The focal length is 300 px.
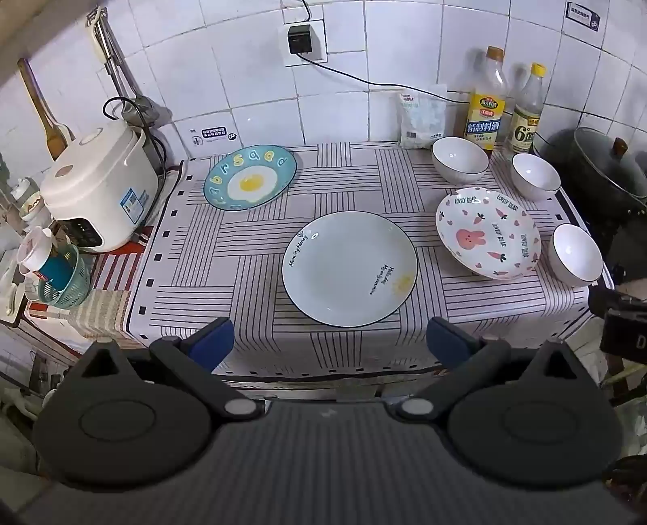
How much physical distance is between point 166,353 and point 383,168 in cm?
62.0

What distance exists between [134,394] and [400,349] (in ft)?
1.464

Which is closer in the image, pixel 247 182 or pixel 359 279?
pixel 359 279

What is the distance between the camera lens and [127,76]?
496 millimetres

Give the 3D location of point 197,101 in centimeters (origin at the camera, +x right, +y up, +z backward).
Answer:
(-32.0, 37.6, -59.8)

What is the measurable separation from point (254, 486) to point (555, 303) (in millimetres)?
548

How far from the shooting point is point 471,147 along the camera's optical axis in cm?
59.5

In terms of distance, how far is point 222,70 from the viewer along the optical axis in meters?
0.542

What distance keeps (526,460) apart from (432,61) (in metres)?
0.694

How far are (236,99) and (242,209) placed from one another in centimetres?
27.1

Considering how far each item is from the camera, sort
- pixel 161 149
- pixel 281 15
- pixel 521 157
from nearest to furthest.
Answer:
1. pixel 281 15
2. pixel 521 157
3. pixel 161 149

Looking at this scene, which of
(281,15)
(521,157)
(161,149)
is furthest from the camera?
(161,149)

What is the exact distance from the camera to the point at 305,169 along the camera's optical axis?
2.133 ft

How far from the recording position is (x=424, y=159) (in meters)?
0.648

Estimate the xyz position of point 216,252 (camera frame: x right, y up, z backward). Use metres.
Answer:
(-0.214, 0.014, -0.534)

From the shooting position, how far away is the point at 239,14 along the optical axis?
17.23 inches

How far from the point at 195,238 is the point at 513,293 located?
59.2 cm

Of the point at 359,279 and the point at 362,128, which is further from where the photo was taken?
the point at 362,128

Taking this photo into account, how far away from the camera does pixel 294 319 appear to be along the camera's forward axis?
447 mm

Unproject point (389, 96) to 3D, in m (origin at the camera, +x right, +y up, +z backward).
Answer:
(0.127, 0.365, -0.604)

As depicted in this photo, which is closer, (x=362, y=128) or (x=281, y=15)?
(x=281, y=15)

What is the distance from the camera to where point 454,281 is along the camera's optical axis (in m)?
0.462

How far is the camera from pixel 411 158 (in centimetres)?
65.4
